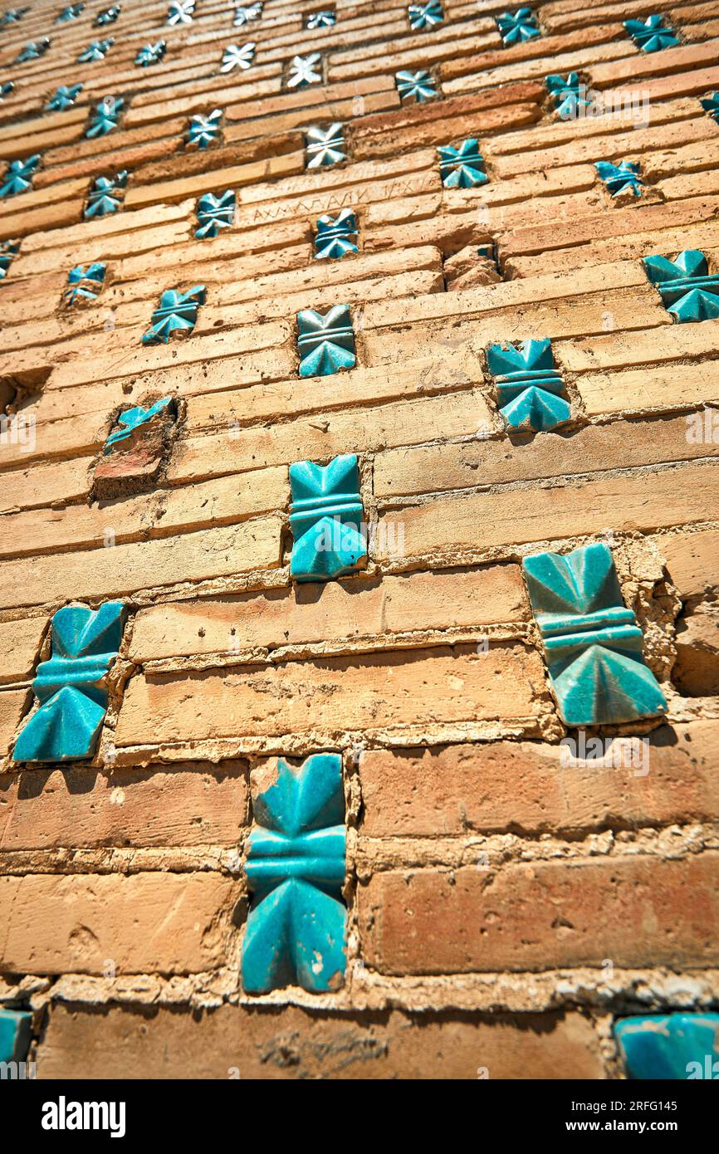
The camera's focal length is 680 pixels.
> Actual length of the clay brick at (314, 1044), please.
It's about 9 in long.
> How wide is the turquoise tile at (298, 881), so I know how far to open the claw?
Best guess: 2 in.
